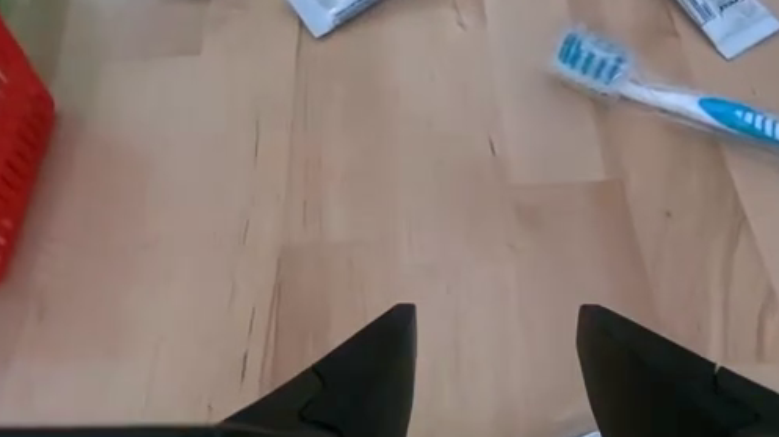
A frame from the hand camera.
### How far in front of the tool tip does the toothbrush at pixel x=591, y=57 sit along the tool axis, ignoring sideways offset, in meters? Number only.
0.136

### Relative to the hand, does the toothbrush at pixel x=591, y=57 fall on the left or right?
right

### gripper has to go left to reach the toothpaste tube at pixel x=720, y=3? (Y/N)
N

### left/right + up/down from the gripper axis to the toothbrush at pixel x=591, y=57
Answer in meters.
0.049 to the right / 0.056 up

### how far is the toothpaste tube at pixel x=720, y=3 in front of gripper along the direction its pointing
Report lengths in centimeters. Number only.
17.1

